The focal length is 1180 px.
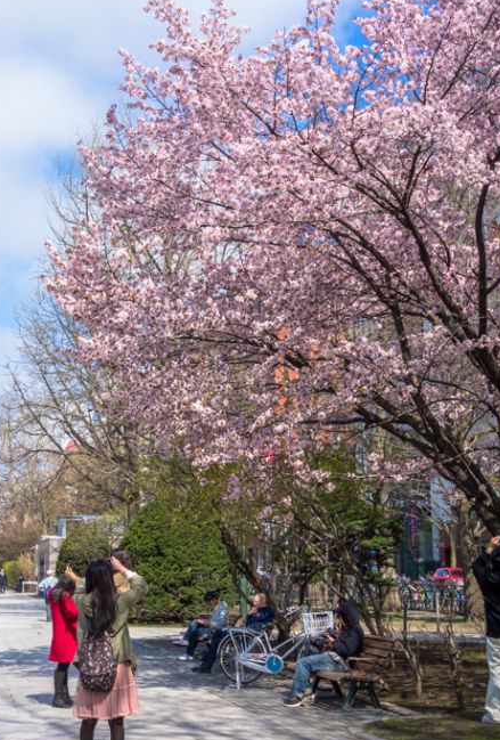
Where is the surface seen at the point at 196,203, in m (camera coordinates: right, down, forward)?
(-0.67, -2.09, 14.81)

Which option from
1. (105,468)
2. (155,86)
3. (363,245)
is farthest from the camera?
(105,468)

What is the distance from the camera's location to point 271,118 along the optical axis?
556 inches

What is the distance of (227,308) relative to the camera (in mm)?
14587

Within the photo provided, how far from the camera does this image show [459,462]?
14.5m

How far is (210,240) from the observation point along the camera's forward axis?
546 inches

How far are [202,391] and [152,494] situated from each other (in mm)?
9185

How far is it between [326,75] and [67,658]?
737 cm

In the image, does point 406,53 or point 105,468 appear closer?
point 406,53

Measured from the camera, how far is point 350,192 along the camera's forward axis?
40.8 ft

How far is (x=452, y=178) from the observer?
507 inches

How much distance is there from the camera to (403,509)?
29895 mm

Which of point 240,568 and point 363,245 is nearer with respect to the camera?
point 363,245

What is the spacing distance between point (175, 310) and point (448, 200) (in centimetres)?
376

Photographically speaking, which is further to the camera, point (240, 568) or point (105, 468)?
point (105, 468)

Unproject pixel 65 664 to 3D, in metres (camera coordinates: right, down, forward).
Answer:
(-2.17, 3.46, 13.85)

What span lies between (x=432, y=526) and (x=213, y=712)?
152 feet

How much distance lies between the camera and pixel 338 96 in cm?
1370

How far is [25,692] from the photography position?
614 inches

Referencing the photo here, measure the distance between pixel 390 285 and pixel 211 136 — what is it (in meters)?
3.21

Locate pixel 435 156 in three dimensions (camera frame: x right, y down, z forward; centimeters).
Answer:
(197, -227, 1271)

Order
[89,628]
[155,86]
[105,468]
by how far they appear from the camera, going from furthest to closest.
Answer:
[105,468] > [155,86] > [89,628]

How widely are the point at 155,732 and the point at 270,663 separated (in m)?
4.75
